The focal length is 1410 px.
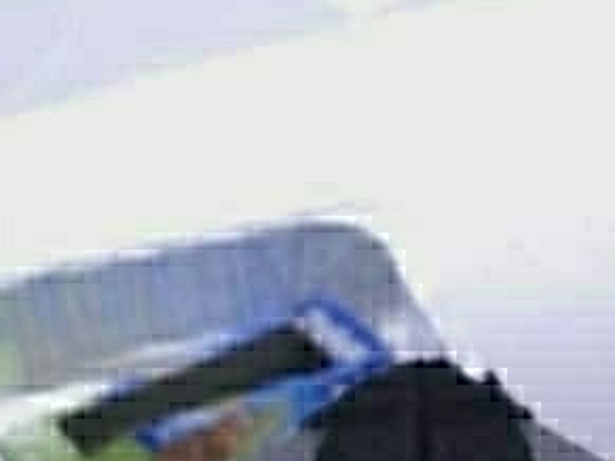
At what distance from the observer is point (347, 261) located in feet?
2.47

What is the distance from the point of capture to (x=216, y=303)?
75.9cm

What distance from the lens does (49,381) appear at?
2.462 feet

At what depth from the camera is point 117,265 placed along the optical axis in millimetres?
740

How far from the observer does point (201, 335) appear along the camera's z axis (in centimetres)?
76.7
